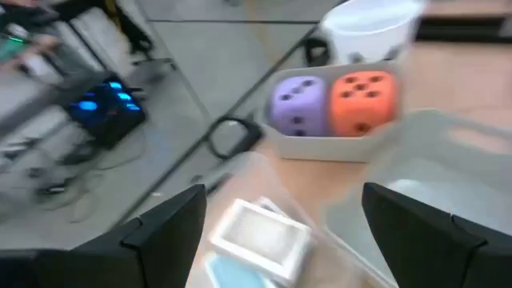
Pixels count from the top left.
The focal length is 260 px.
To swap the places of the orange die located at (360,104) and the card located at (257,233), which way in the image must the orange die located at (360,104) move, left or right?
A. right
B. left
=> B
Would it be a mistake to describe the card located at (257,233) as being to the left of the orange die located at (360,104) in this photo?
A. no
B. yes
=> A
